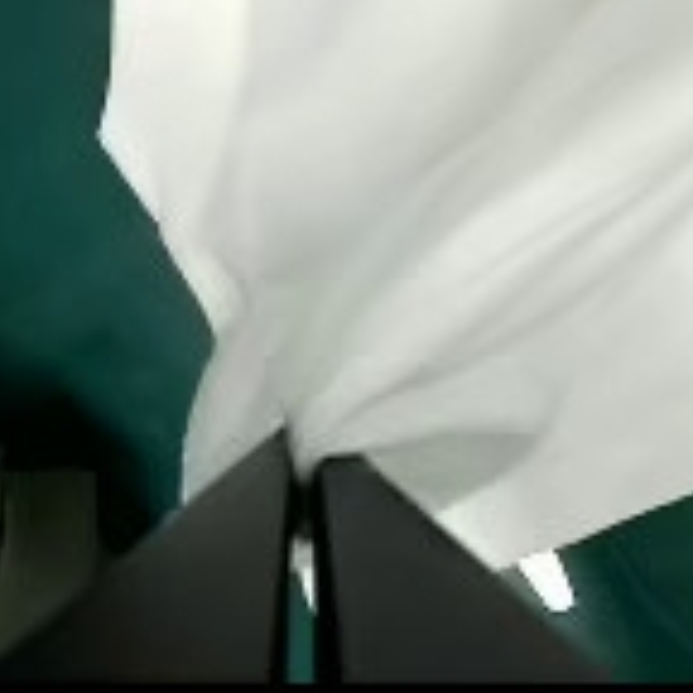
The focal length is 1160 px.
Input: Give me the depth of the spot at column 170, row 295.
A. 30.7 cm
B. 19.5 cm
C. 48.4 cm
D. 76.3 cm
Output: A
Input: How far does the spot at column 680, row 526 sit from the spot at column 151, row 305?
A. 3.2 cm
B. 6.8 cm
C. 14.7 cm
D. 1.5 cm
Output: C
Input: For this image, determine the depth of the spot at column 36, row 329.
A. 18.2 cm
B. 31.4 cm
Output: B
Input: What distance separates the spot at column 64, row 368 from the camera?
A. 54.4 cm
B. 31.4 cm
Output: B
Input: The spot at column 151, row 305 is how far from the camera?
A. 306.9 cm
B. 142.7 cm
C. 30.8 cm
D. 66.3 cm
Output: C
Input: In this picture, how far from the camera is the spot at column 680, row 632?
A. 29.7 cm
B. 14.6 cm
Output: A
Input: Can you tell how far the spot at column 680, row 526 is from the camera?
A. 50.8 cm
B. 29.3 cm
Output: B
